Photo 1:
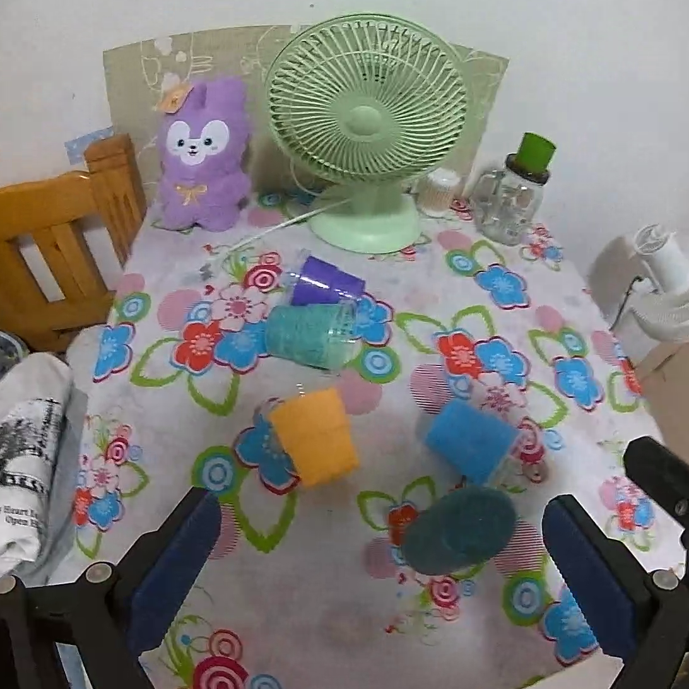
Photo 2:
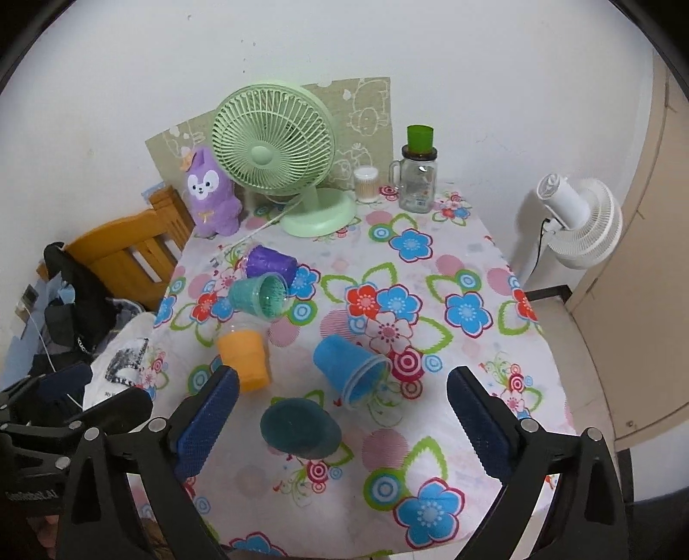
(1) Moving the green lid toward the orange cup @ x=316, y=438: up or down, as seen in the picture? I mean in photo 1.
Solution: down
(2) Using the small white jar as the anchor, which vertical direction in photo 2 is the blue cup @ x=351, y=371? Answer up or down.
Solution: down
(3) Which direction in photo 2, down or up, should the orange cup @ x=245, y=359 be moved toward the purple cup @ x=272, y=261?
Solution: up
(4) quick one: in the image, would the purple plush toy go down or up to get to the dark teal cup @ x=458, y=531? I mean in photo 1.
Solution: down
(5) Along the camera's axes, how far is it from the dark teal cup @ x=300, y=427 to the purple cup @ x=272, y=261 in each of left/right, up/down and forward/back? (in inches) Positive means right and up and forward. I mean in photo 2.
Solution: (-3.1, 6.7, 8.3)
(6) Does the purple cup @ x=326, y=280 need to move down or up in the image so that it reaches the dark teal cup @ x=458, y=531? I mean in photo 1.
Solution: down
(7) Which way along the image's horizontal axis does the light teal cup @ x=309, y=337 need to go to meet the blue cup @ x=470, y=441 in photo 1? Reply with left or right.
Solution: right
